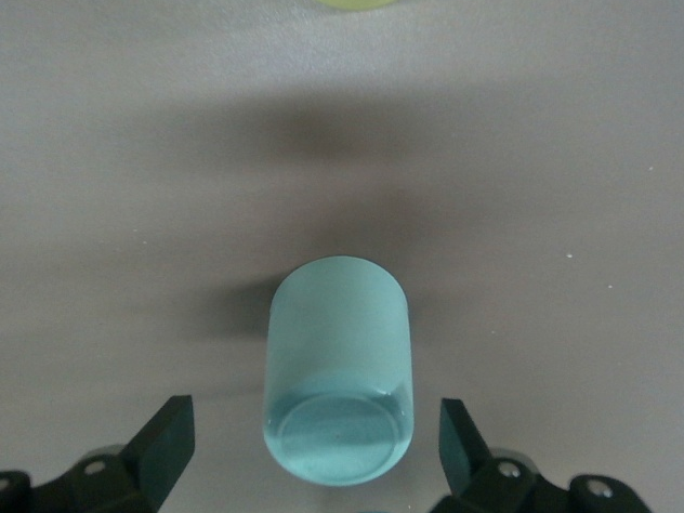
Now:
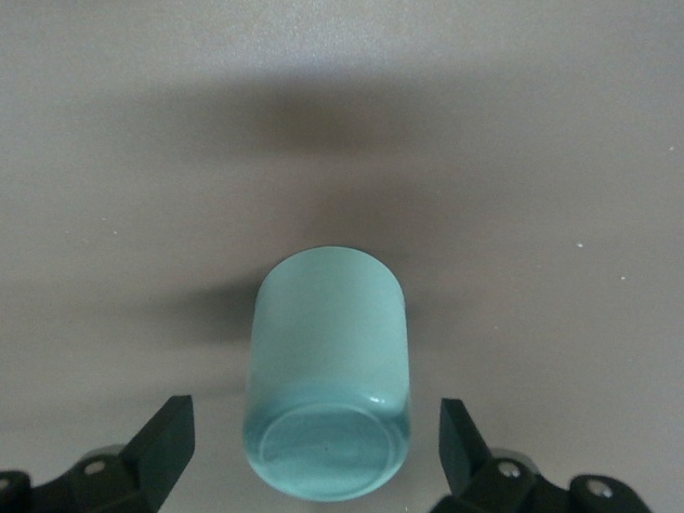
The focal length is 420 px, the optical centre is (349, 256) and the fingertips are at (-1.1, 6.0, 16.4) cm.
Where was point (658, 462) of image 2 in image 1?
[653, 462]
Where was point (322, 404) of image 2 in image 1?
[334, 395]
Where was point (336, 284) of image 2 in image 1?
[345, 290]
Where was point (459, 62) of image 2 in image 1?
[455, 76]
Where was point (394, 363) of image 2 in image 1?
[398, 360]
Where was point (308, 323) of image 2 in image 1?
[321, 324]
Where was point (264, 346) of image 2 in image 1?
[280, 345]
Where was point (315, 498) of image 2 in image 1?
[328, 483]
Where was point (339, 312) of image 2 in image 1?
[348, 315]
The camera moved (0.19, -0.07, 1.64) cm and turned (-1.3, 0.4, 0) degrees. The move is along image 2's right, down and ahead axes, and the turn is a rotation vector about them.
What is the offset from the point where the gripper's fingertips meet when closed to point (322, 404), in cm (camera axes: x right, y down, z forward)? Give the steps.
In image 1: (334, 395)
Lens distortion: small
Without the rotation = (334, 395) rotated by (1.3, -0.4, 0) degrees = (331, 385)
Parallax in y = 385 - 404 = -19 px
Pixels from centre = 385 - 256 = 129 px
Depth = (focal length · move down - pixels from centre · move ahead) / parallax = (420 · (-0.07) - 129 · 1.64) / (-19) = (-29.4 - 211.56) / (-19) = -240.96 / (-19) = 12.7 cm
Right of the camera = (x - centre x) · depth / focal length = (322 - 349) · 12.7 / 420 = -0.8 cm
Down from the camera = (y - centre y) · depth / focal length = (404 - 256) · 12.7 / 420 = 4.5 cm
Offset = (right, down, depth) - fingertips = (-0.8, 4.5, 12.7) - (-1.1, 6.0, 16.4) = (0.3, -1.5, -3.7) cm
Between the fingers? no
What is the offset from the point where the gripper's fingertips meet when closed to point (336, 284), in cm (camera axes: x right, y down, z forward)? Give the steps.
In image 1: (345, 290)
Lens distortion: small
Without the rotation = (345, 290) rotated by (1.3, -0.4, 0) degrees = (342, 280)
Parallax in x = 342 - 336 = 6 px, too small to triangulate
Depth by eye ≈ 17.6 cm
Right of the camera = (x - centre x) · depth / focal length = (336 - 349) · 17.6 / 420 = -0.5 cm
Down from the camera = (y - centre y) · depth / focal length = (284 - 256) · 17.6 / 420 = 1.2 cm
Offset = (right, down, depth) - fingertips = (-0.5, 1.2, 17.6) - (-1.1, 6.0, 16.4) = (0.6, -4.8, 1.2) cm
Between the fingers? no
